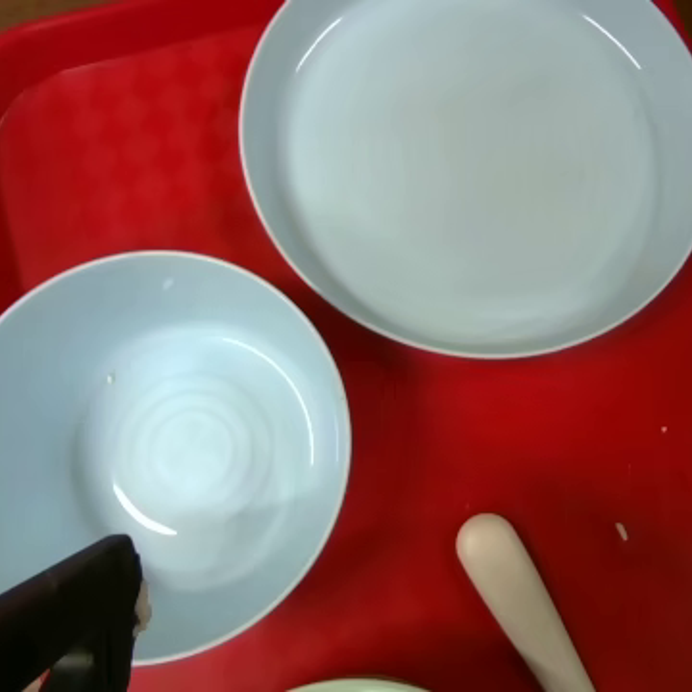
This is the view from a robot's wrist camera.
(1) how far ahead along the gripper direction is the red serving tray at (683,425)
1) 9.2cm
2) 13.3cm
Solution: 2
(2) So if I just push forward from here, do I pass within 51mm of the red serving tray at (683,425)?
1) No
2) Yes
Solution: 1
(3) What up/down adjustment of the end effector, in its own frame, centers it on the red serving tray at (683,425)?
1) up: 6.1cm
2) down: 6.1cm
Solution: 2
